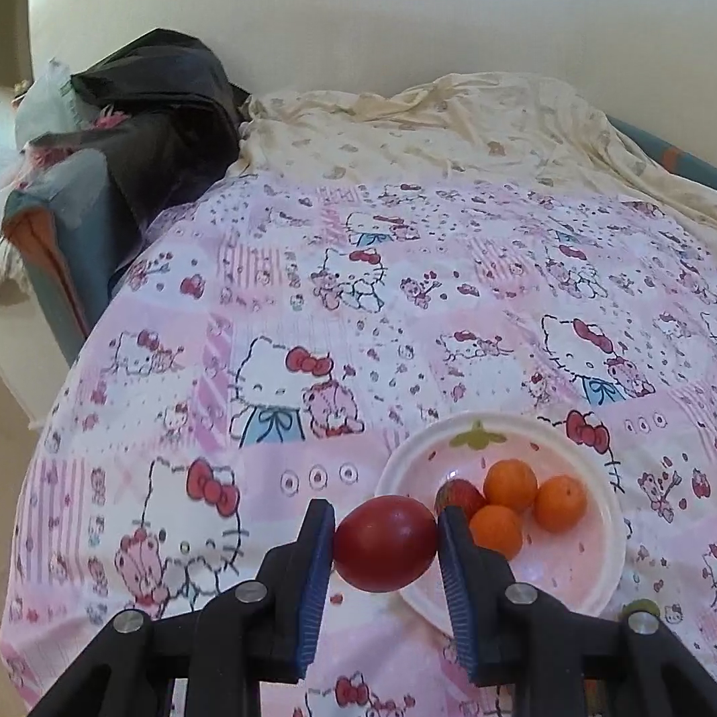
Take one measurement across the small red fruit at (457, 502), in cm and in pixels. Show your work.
Actual span ≈ 3.2 cm
Endpoints: (441, 486), (472, 517)
Span in the image = √((472 - 441)² + (517 - 486)²) = 44 px
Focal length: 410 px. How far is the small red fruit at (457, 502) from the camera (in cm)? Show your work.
Depth = focal length × actual span / span in the image = 410 × 3.2 / 44 = 29.8 cm
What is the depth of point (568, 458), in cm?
33.1
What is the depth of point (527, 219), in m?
0.634
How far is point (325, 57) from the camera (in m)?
1.042
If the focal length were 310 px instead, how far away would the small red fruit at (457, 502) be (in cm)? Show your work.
Depth = focal length × actual span / span in the image = 310 × 3.2 / 44 = 22.5 cm
